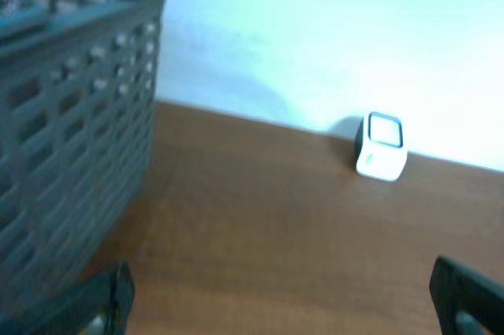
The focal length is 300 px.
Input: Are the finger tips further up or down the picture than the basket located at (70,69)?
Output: Down
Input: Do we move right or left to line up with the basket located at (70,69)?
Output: Left
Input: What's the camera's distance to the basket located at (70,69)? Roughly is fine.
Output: 189 mm
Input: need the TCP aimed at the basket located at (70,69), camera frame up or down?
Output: Up
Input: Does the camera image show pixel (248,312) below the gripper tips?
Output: Yes
